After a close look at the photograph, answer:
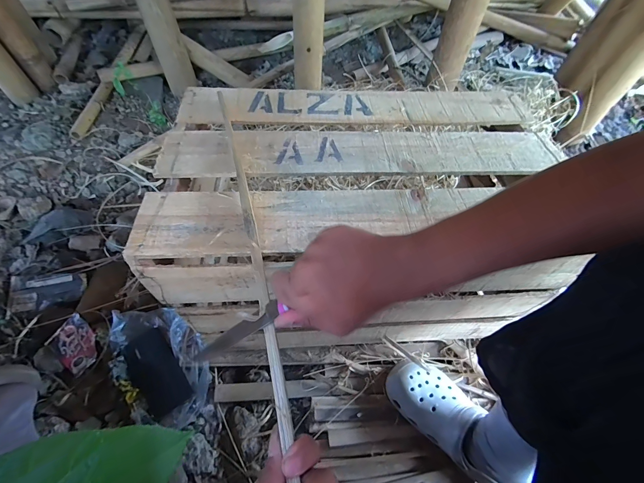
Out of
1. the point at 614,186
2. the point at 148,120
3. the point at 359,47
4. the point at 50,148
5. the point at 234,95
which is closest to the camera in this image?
the point at 614,186

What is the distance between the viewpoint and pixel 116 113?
980 millimetres

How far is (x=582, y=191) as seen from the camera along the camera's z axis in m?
0.241

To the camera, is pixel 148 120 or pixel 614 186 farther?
pixel 148 120

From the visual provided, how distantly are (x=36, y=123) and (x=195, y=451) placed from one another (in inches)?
40.64

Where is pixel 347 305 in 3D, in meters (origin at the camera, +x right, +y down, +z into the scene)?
(0.022, 0.055, 0.253)

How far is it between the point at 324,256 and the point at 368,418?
471 mm

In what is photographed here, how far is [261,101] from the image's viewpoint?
0.492m

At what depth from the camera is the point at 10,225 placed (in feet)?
2.432

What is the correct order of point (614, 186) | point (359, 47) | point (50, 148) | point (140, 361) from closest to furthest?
point (614, 186) < point (140, 361) < point (50, 148) < point (359, 47)

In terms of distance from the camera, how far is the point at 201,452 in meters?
0.531

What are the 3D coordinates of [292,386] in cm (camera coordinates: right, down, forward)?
(-5.8, 29.0, 59.5)

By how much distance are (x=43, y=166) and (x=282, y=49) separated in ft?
2.913

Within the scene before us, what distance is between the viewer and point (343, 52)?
130.6cm

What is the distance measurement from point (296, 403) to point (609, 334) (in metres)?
0.514

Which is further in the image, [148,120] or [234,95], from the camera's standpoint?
[148,120]

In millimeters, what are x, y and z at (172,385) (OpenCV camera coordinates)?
(-297, 285, 589)

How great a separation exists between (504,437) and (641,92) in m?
1.647

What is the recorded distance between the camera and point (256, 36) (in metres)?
1.316

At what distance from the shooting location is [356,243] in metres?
0.254

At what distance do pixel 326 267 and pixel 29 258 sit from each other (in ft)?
2.729

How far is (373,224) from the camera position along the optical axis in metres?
0.361

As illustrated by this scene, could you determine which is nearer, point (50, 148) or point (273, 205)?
point (273, 205)
